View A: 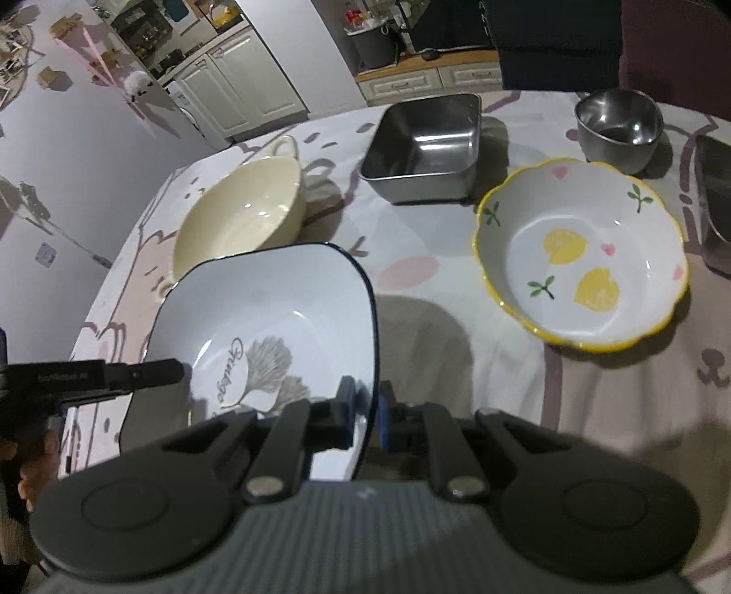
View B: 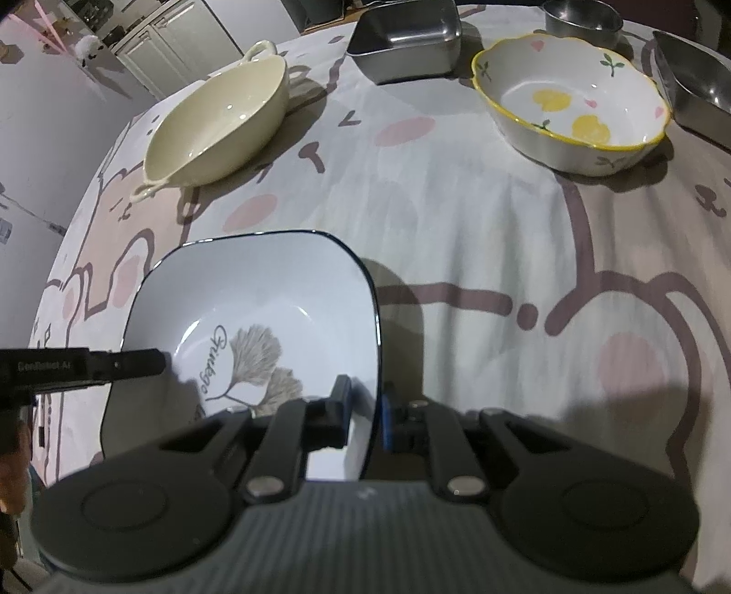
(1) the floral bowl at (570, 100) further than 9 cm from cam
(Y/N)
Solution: Y
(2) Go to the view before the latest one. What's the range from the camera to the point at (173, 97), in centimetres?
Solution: Its depth is about 201.5 cm.
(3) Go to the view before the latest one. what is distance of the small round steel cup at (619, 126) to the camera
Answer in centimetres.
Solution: The small round steel cup at (619, 126) sits about 21.1 cm away.
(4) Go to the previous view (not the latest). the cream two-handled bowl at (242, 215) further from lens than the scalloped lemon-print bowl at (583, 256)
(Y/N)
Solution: Y
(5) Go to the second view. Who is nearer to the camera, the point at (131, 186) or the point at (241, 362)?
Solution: That would be the point at (241, 362).
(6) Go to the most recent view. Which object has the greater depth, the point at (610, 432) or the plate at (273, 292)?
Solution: The plate at (273, 292), I'd say.
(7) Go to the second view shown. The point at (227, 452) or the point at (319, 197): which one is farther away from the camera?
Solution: The point at (319, 197) is farther.
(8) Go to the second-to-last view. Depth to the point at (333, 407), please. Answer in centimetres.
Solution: Maybe 9.8 cm.
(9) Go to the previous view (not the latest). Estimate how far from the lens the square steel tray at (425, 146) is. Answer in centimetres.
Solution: Its depth is about 31.7 cm.
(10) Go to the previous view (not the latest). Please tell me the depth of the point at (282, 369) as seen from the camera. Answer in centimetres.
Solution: Depth: 19.1 cm.
